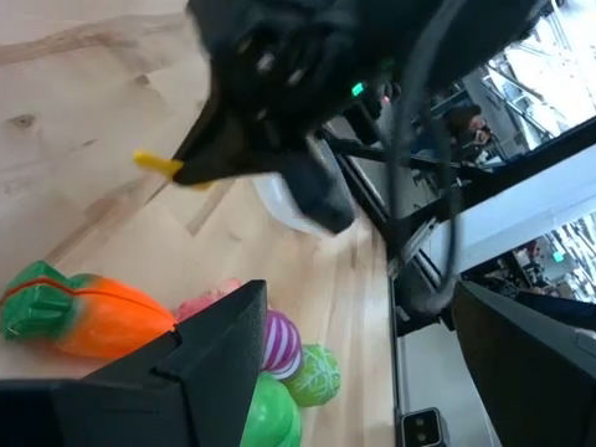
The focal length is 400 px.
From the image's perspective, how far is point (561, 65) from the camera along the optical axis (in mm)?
4039

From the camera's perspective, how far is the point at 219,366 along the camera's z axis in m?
0.07

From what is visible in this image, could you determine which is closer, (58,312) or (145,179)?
(58,312)

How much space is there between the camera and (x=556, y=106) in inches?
158.43

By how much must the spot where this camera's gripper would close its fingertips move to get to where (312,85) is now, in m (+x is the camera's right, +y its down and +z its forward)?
(-0.010, -0.087, 0.087)

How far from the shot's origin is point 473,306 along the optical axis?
3.57 inches

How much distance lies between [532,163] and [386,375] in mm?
446

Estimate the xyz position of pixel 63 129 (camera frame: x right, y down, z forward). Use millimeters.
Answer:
(-159, -64, 284)

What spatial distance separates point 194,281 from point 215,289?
0.02m

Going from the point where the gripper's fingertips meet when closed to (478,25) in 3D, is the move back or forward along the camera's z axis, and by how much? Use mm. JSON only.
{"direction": "forward", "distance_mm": 38}

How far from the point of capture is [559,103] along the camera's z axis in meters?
4.01

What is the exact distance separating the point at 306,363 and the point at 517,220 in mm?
3665

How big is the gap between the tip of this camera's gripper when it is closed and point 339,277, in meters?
0.43

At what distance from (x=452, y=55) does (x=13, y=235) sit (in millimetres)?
236

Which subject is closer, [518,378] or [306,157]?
[518,378]

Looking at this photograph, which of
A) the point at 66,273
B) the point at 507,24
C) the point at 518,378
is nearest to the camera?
the point at 518,378

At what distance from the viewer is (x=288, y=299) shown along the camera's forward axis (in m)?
0.41

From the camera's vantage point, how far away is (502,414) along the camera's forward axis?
7.9cm

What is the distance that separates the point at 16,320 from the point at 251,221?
0.850 feet

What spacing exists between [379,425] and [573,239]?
14.141 feet

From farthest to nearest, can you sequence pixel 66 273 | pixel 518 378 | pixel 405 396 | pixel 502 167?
pixel 502 167, pixel 405 396, pixel 66 273, pixel 518 378

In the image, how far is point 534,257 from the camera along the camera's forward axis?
13.038ft

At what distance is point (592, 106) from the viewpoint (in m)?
3.85

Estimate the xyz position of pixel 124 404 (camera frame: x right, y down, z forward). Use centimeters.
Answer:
(-1.9, 2.0, 4.5)

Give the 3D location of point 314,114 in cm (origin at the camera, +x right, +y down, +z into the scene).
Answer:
(0.9, -5.5, 20.4)

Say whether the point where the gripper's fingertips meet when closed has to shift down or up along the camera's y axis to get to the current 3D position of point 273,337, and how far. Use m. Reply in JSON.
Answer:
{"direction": "down", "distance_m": 0.062}
